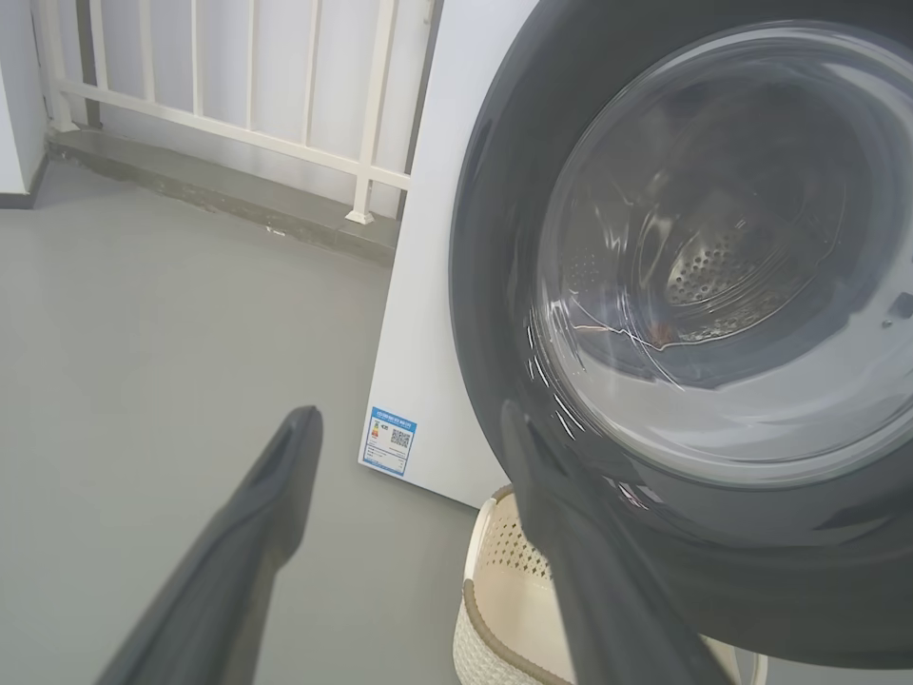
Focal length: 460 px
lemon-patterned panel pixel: no lemon-patterned panel visible
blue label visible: yes
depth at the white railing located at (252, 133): 48.5 inches
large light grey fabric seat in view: no
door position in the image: (767, 256)
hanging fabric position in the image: not in this picture
